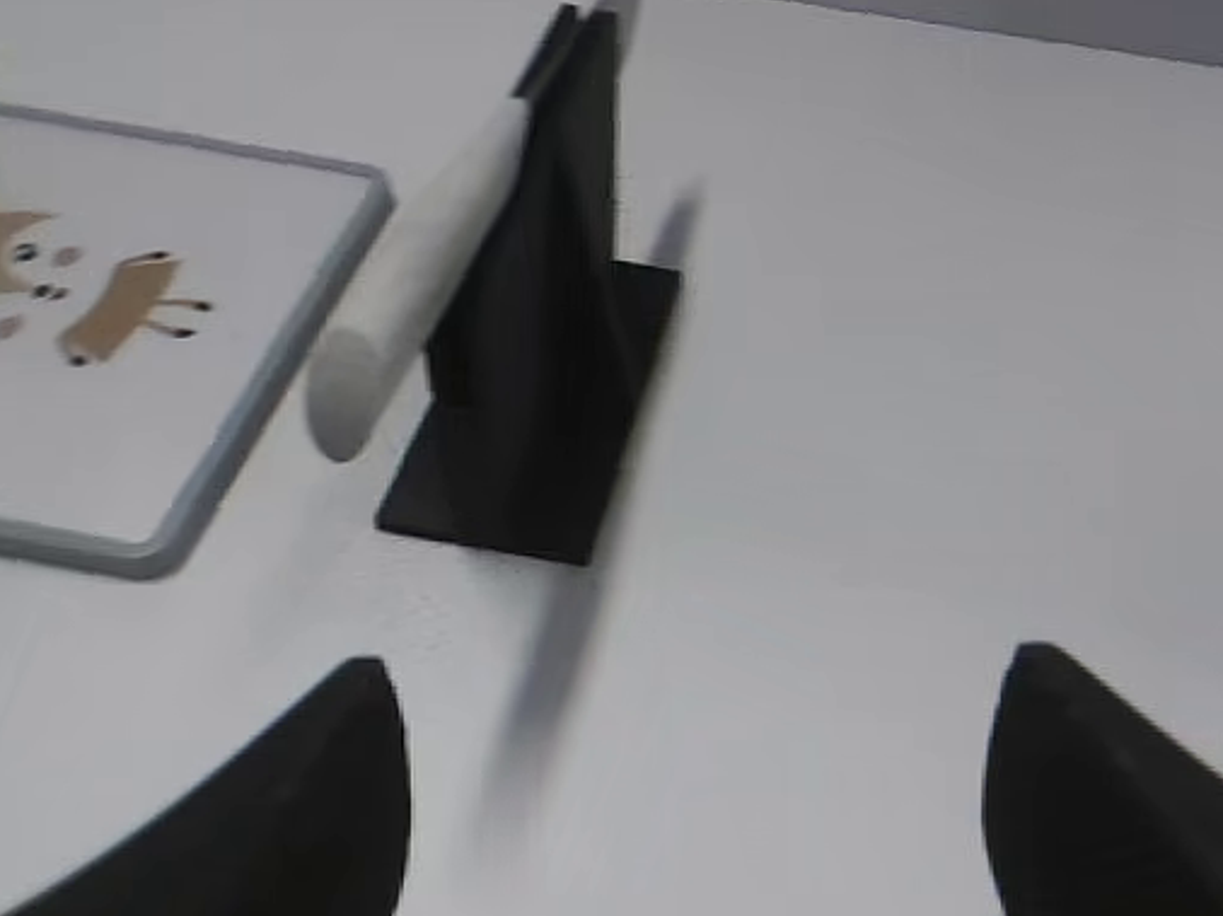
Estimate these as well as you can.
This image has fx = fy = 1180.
Before I do anything, I need to know how wide the knife is. Use centimeters. Tell me briefly.
=> It measures about 2.2 cm.
What's the range from the camera to the stand? Use centimeters. Tell me briefly.
=> The stand sits about 40.0 cm away.
